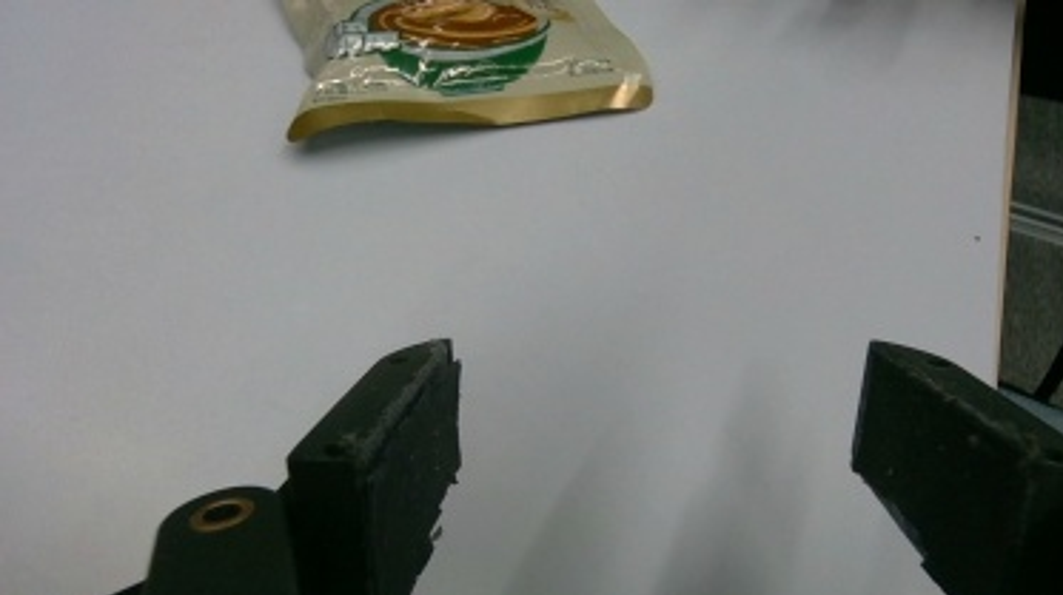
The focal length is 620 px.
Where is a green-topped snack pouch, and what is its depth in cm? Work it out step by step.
Pixel: (491, 64)
Opposite edges: (309, 70), (639, 56)
Span in the image = sqrt((639 - 309)**2 + (70 - 56)**2) = 330 px
Physical span ~ 12.3 cm
Distance = focal length * physical span / span in the image = 620 * 12.3 / 330 = 23.1 cm
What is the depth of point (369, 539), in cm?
6.6
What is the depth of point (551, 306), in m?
0.174
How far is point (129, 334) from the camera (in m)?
0.161
